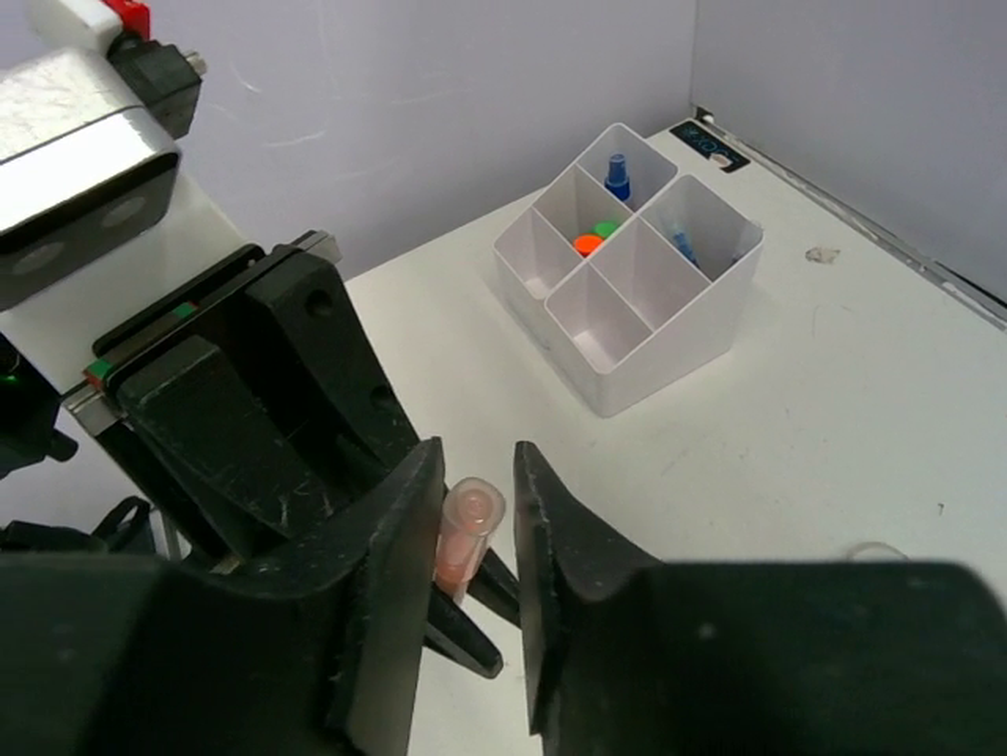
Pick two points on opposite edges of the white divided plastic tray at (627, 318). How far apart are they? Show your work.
True span ≈ 21.4 cm
Edges: (547, 189), (714, 356)
Apparent span = √((714 - 547)² + (356 - 189)²) = 236 px
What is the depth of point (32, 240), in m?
0.10
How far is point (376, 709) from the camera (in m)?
0.08
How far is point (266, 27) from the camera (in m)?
0.52
